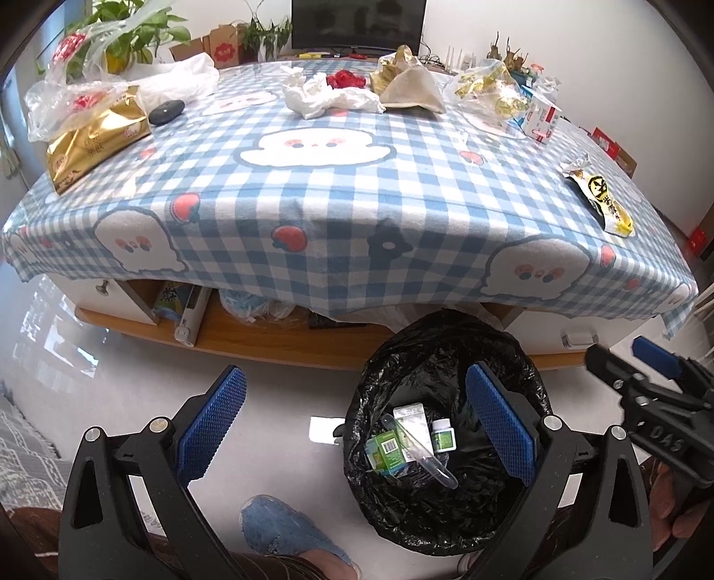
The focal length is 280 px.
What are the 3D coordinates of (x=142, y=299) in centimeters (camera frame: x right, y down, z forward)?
(-35.5, 1.1, 36.0)

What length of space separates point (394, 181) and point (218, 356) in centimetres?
54.9

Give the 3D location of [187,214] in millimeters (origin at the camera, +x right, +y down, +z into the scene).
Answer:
(-113, -53, 156)

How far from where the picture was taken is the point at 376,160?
0.616ft

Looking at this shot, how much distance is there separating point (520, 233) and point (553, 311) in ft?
0.47

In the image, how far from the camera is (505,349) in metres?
0.32

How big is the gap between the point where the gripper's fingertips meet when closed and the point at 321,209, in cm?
9.0

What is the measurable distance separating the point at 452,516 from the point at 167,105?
2.210 ft

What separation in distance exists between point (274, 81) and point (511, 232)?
427 millimetres

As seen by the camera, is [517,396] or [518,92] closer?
[517,396]

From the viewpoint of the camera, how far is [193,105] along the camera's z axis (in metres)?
0.28

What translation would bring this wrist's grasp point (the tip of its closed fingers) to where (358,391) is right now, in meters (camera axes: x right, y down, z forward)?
(0.005, 0.075, 0.161)

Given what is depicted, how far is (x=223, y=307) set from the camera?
439 mm

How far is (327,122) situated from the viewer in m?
0.23

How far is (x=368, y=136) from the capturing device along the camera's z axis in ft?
0.70

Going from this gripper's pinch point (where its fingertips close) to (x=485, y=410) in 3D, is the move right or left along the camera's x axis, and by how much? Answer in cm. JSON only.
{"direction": "right", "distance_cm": 5.0}

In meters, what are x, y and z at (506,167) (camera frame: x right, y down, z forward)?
(0.143, -0.118, 0.210)

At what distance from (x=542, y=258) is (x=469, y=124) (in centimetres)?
20.1

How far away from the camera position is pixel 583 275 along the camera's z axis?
7.11 inches

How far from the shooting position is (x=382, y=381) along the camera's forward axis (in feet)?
1.01

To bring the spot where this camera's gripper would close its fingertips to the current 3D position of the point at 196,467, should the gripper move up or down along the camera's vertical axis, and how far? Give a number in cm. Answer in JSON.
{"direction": "down", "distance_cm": 1.9}

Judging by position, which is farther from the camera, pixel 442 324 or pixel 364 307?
pixel 442 324

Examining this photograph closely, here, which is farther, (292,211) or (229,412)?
(292,211)

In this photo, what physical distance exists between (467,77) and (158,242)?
0.41 meters

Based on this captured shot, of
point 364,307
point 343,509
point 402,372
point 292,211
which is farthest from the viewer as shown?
point 343,509

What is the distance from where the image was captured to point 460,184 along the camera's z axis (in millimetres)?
180

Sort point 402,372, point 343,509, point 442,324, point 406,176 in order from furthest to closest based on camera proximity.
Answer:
point 343,509 → point 402,372 → point 442,324 → point 406,176
